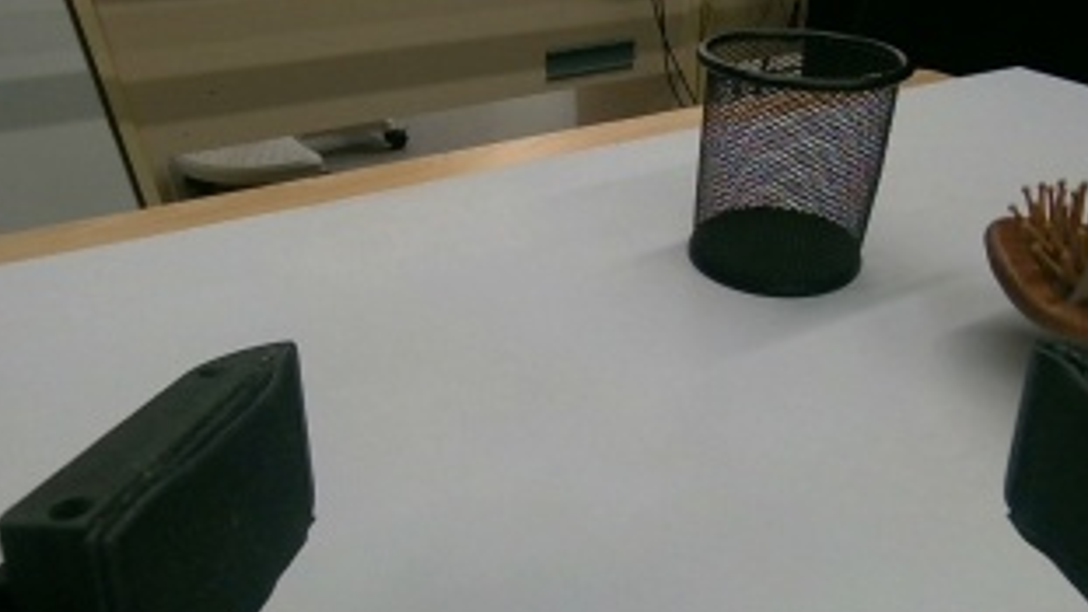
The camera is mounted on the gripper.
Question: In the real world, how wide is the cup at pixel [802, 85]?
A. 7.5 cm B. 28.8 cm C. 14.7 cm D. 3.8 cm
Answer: A.

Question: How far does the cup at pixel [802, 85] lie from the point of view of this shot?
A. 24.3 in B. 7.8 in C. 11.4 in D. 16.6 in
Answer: C.

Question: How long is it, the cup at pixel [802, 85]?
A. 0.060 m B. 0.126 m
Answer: B.

